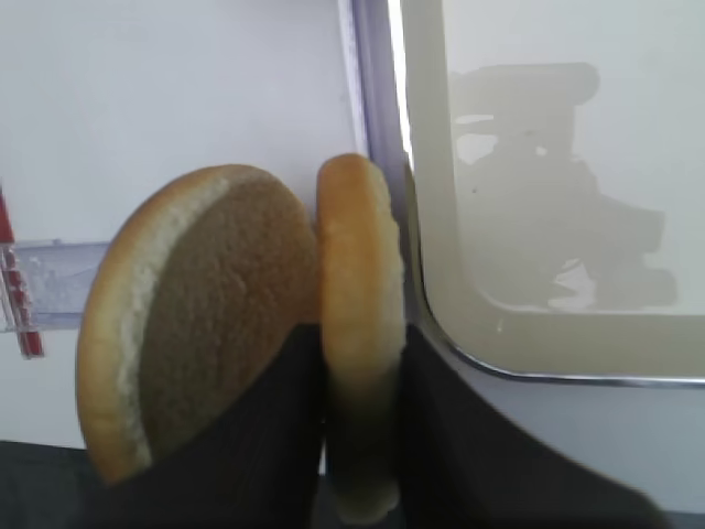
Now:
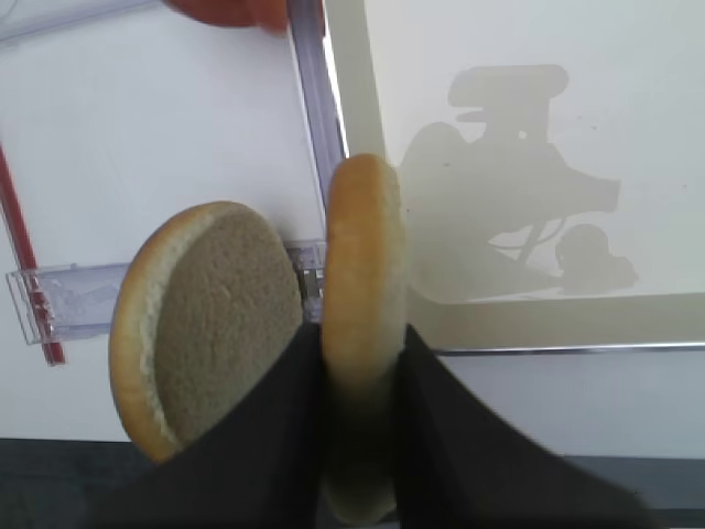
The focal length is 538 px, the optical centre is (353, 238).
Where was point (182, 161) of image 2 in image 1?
[191, 119]
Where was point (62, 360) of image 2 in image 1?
[40, 353]
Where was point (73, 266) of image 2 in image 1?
[56, 241]
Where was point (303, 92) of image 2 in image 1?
[348, 34]
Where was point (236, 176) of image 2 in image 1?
[257, 140]
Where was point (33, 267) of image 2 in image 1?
[9, 240]
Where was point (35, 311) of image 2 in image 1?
[11, 293]
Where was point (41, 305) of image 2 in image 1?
[17, 287]
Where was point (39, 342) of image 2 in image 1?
[13, 330]
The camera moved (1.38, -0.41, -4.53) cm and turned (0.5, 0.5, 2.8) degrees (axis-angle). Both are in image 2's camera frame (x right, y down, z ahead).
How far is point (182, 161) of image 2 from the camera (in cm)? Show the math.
Match in image 1: (191, 119)
Lens distortion: small
With the camera's turn undone = (191, 119) rotated by (-0.5, -0.5, -2.8) degrees = (181, 132)
Shift in y = 132 - 161 = -29 px
Pixels from centre = 132 - 238 = -106 px
Depth = (focal length * move down - pixels from centre * move ahead) / shift = (538 * (-0.41) - (-106) * (-4.53)) / (-29) = (-220.58 - 480.18) / (-29) = -700.76 / (-29) = 24.2 cm
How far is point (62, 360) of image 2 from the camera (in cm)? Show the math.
Match in image 1: (40, 353)
Lens distortion: small
With the camera's turn undone = (40, 353) rotated by (-0.5, -0.5, -2.8) degrees = (39, 374)
Shift in x = 39 - 62 = -23 px
Pixels from centre = 39 - 353 = -314 px
Depth = (focal length * move right - pixels from centre * move ahead) / shift = (538 * 1.38 - (-314) * (-4.53)) / (-23) = (742.44 - 1422.42) / (-23) = -679.98 / (-23) = 29.6 cm
